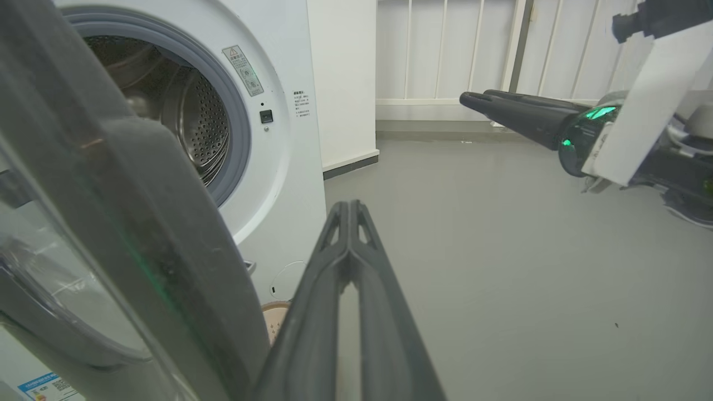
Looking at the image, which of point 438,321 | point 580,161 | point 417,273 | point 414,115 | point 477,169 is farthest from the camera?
point 414,115

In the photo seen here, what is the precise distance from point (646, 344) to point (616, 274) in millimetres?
228

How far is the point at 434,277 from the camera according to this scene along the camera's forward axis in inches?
30.69

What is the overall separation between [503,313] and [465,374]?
0.196 metres

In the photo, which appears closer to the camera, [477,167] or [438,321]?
[438,321]

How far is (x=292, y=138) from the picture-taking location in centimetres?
52.6

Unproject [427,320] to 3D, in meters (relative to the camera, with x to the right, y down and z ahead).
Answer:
(0.178, 0.309, 0.659)

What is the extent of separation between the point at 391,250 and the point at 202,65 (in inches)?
27.62

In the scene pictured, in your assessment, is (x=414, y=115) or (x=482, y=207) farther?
(x=414, y=115)

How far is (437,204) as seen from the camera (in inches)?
44.14

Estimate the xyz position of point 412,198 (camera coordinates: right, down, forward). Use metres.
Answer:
(0.249, 0.023, 1.168)

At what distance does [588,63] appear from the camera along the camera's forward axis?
1.605 meters

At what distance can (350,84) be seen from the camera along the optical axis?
124.3 cm

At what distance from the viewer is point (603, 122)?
15.0 centimetres

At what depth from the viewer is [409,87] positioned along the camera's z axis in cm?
207.7

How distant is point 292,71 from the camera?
47.8 centimetres

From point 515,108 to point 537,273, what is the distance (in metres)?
0.762

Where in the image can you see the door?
[140, 222]
